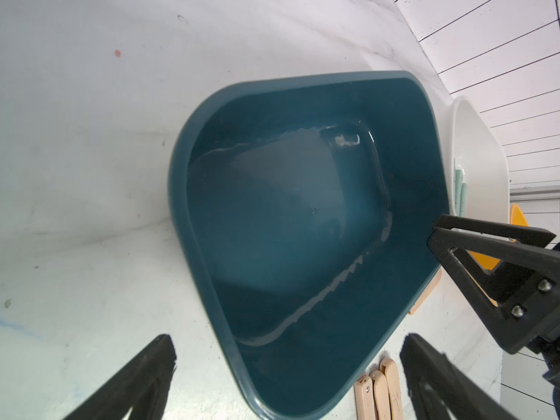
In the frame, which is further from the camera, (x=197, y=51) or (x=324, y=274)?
(x=324, y=274)

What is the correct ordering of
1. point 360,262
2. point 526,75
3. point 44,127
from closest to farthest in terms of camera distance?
point 44,127, point 360,262, point 526,75

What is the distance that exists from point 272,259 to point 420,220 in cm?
17.8

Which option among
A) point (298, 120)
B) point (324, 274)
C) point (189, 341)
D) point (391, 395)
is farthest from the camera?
point (391, 395)

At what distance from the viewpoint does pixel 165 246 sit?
0.143m

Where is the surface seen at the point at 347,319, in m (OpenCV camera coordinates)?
(0.054, 0.081, 0.187)

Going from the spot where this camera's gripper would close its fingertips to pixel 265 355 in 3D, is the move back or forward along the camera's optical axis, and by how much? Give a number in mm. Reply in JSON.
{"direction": "forward", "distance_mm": 65}

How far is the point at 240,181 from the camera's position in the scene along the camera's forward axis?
168 millimetres

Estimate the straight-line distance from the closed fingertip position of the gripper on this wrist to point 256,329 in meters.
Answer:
0.085

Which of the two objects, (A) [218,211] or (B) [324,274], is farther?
(B) [324,274]

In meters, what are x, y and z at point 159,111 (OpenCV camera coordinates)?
(-0.073, -0.056, 0.144)

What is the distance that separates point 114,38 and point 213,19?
0.066 meters

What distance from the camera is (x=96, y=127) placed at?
4.95 inches

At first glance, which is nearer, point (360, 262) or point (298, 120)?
point (298, 120)

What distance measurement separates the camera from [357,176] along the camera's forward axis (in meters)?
0.246

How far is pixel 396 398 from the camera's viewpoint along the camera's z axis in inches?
10.77

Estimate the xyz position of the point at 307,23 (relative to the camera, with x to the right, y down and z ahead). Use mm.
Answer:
(26, -161, 218)

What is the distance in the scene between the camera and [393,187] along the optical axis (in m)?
0.272

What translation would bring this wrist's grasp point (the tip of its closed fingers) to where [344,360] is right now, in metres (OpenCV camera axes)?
(0.041, 0.042, 0.060)

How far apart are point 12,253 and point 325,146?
0.211 meters

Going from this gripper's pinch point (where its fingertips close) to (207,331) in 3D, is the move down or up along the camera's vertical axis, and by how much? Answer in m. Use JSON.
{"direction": "down", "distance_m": 0.025}

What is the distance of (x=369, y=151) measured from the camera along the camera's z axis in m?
0.258

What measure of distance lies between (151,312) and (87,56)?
5.26 inches

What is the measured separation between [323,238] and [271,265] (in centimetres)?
5.8

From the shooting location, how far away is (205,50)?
0.161 metres

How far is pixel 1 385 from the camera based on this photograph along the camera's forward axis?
10.4cm

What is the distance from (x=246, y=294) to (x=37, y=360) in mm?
107
